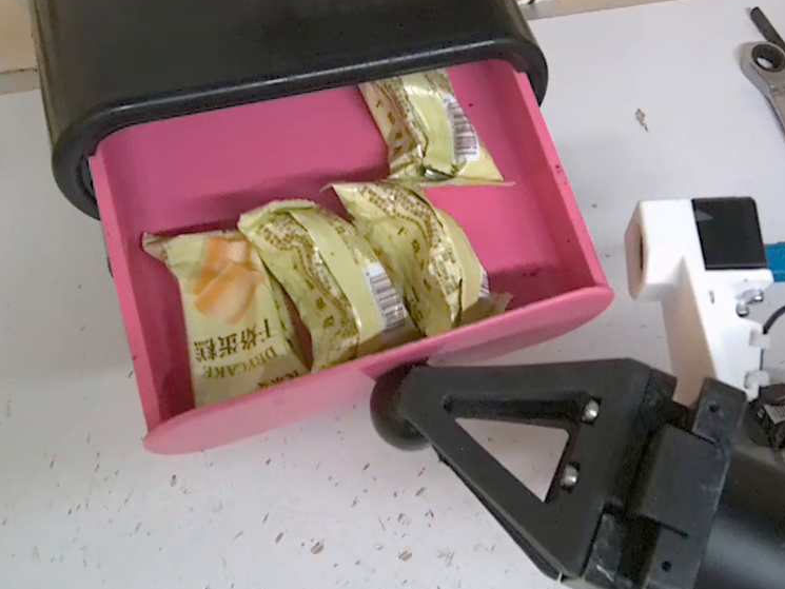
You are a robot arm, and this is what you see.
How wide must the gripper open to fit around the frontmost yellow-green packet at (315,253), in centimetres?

3.7 cm

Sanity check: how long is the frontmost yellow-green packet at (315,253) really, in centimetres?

6.6 cm

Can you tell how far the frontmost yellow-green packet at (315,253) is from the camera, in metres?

0.271 m

